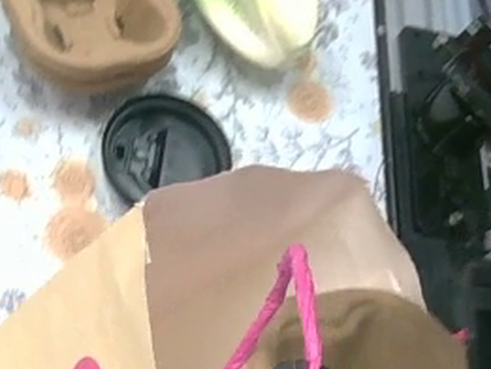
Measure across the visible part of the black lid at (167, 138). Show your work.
True span ≈ 8.8 cm
Endpoints: (102, 162), (215, 121)
Span in the image = √((215 − 102)² + (162 − 121)²) = 120 px
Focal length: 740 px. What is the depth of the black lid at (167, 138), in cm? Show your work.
Depth = focal length × true span / span in the image = 740 × 8.8 / 120 = 54.3 cm
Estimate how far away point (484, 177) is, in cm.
62.1
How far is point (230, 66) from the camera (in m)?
0.59
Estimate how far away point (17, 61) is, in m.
0.53
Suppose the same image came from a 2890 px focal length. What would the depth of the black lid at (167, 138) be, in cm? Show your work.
Depth = focal length × true span / span in the image = 2890 × 8.8 / 120 = 211.9 cm
